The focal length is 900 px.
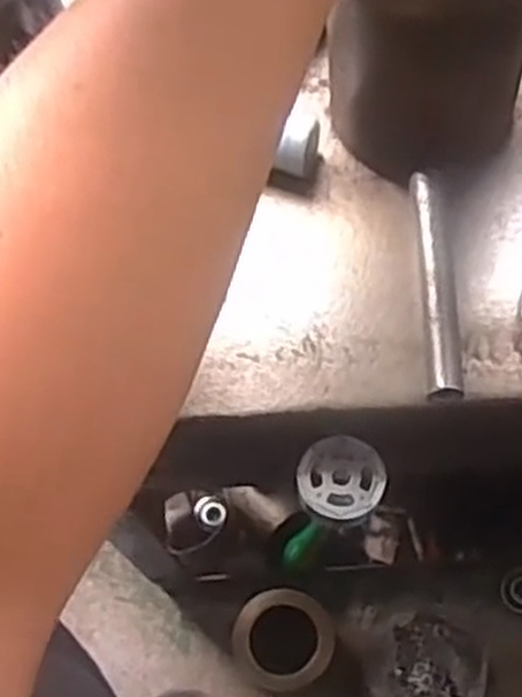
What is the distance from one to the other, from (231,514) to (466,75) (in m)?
0.471

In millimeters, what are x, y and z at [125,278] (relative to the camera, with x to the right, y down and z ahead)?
(-35, -17, 255)

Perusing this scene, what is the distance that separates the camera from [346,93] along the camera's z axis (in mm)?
553

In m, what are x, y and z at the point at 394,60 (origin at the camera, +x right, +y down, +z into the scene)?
(0.075, -0.152, 0.529)

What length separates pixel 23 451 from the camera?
9.35 inches

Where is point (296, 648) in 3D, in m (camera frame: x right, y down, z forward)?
(0.029, 0.257, 0.747)

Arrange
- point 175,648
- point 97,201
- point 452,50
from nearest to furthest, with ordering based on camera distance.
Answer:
point 97,201
point 452,50
point 175,648

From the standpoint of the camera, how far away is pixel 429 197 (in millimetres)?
546

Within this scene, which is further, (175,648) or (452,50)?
(175,648)

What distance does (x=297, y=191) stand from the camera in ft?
1.903

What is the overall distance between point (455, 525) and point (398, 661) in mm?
149

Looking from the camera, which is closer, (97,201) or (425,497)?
(97,201)

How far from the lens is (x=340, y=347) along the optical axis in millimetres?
530

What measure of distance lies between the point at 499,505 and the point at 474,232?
0.403 meters

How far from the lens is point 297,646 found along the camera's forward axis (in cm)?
74.7

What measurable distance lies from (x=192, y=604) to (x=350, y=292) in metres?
0.465

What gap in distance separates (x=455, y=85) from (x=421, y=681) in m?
0.547

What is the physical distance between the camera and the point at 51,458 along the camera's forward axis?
0.244 meters

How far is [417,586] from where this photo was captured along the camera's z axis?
0.880m

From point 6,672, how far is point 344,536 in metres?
0.666

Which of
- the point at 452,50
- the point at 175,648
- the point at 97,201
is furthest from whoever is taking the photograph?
the point at 175,648

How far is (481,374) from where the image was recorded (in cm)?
51.8
